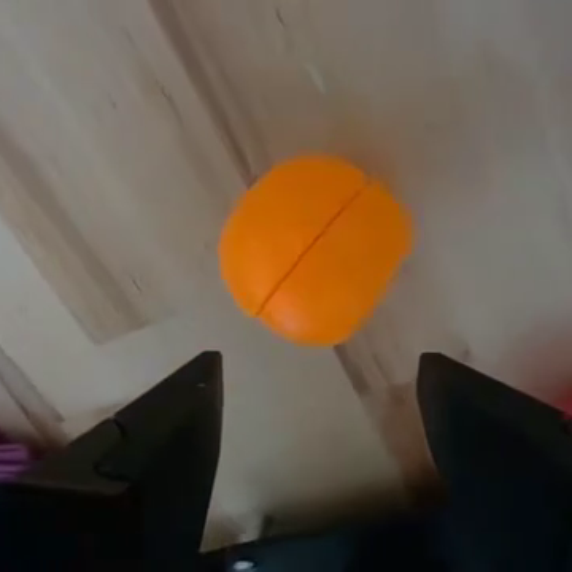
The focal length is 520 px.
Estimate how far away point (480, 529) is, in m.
0.08
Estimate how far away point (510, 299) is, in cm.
17.8
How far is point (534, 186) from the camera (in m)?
0.16
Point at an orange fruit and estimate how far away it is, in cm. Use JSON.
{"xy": [315, 243], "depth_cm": 13.2}
